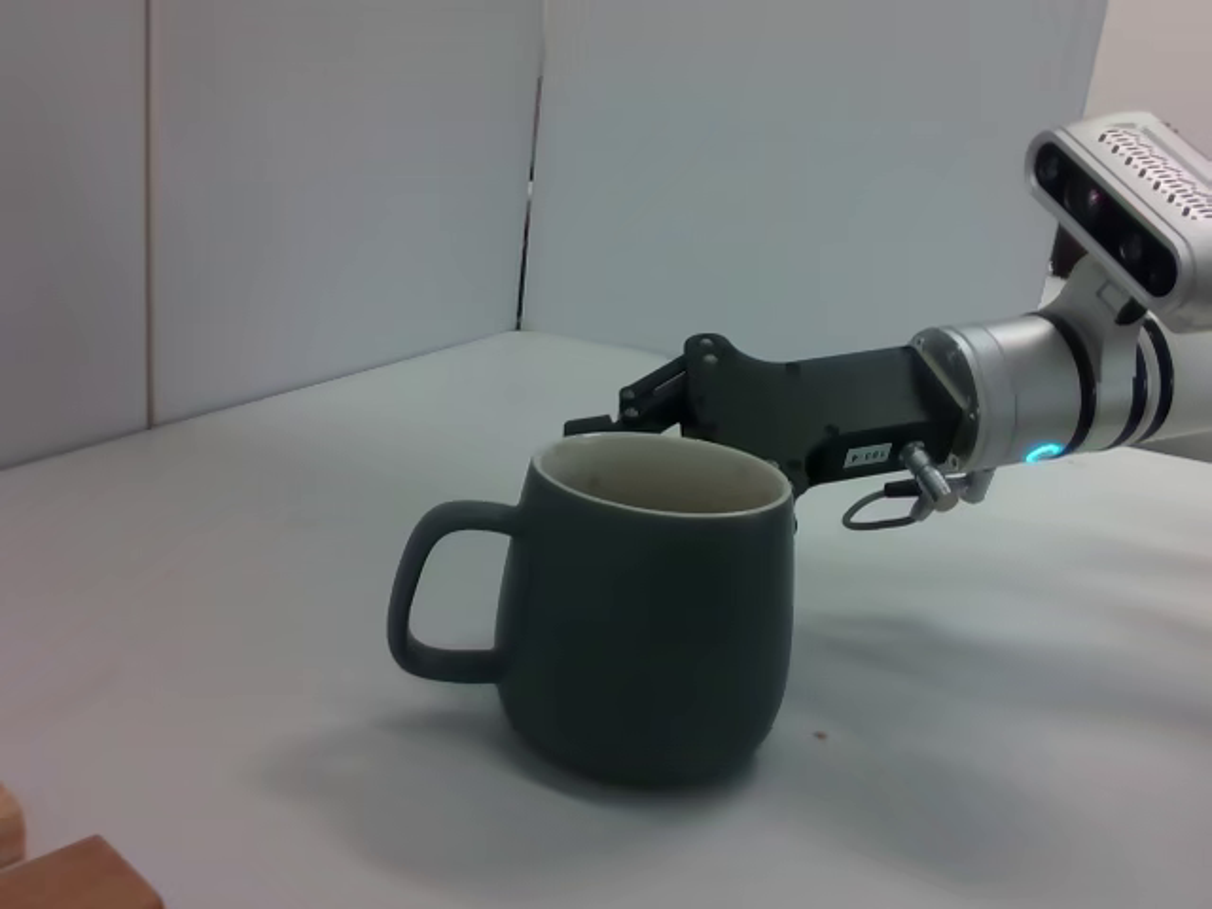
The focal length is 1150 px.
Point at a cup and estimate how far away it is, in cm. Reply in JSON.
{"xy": [637, 661], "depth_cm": 31.9}
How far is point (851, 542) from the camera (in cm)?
55.5
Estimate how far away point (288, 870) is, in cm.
29.3
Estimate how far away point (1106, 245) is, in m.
0.39
